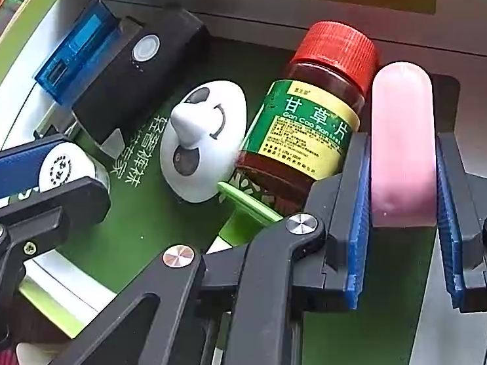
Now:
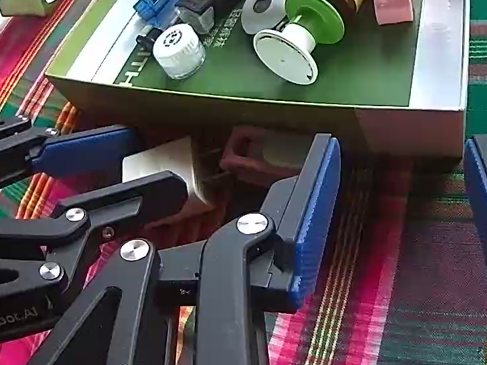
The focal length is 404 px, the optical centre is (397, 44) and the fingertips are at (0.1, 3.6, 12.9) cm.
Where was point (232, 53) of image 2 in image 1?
[149, 201]
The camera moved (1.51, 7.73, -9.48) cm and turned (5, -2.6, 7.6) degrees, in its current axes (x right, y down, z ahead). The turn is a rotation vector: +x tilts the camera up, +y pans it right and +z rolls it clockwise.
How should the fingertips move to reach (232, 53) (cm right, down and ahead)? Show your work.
Same point in image 1: (149, 201)
Lens distortion: too large to triangulate
Depth ≈ 21.4 cm
Right of the camera ≈ -9.3 cm
Down from the camera ≈ 0.5 cm
Offset = (right, down, depth) − fingertips = (-9.3, 0.5, 21.4) − (0.1, 3.6, 12.9) = (-9.4, -3.1, 8.5) cm
Between the fingers? no
